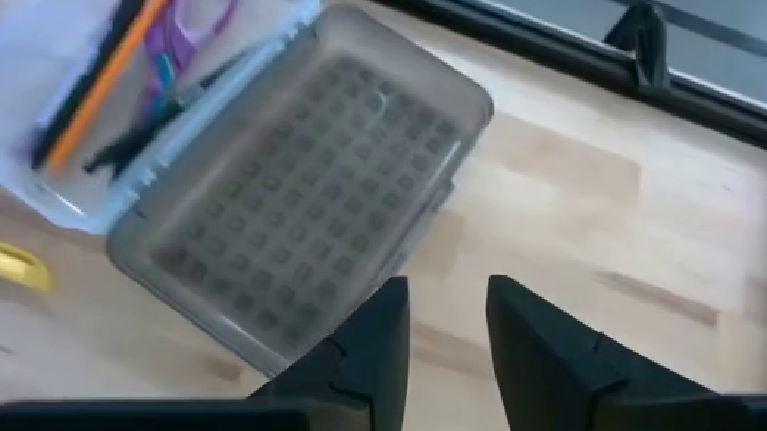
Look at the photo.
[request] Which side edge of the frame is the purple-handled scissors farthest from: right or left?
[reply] Right.
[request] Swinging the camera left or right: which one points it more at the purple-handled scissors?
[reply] Left.
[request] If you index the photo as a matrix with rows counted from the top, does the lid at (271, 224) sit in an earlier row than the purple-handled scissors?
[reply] No.
